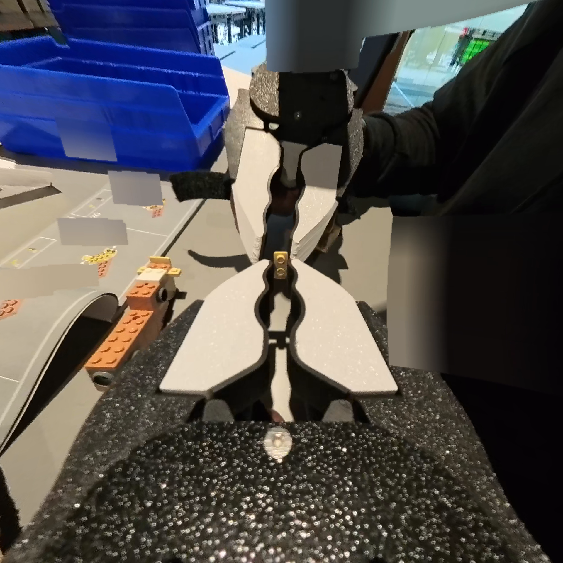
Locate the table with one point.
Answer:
(210, 225)

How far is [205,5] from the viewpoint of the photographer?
1.859 ft

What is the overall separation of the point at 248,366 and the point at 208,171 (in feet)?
0.565

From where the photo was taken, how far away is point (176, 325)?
3.26 inches

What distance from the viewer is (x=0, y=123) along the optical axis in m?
0.304

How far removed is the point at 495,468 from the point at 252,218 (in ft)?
0.865

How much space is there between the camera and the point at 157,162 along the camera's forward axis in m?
0.334

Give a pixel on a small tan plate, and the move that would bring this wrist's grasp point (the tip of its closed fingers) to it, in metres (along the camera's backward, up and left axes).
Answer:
[280, 264], offset (0.005, -0.001, 0.000)

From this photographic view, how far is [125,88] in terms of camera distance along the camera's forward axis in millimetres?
261

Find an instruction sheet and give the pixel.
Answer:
(45, 274)

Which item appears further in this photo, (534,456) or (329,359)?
(534,456)

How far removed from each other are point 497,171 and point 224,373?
0.310m

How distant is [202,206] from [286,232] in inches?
4.42

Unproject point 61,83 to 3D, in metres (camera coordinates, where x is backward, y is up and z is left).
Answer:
(-0.261, 0.219, 0.244)

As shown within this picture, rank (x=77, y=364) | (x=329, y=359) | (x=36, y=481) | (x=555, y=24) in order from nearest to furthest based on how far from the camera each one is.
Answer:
(x=329, y=359)
(x=36, y=481)
(x=77, y=364)
(x=555, y=24)

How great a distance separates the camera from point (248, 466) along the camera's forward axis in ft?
0.150

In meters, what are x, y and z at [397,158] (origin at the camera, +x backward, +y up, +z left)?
(-0.297, 0.155, -0.146)

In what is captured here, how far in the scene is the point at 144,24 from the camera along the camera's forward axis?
0.498 m

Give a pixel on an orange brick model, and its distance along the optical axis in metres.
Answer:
(127,329), 0.152 metres

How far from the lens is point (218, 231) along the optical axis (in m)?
0.268

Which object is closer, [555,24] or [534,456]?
[534,456]
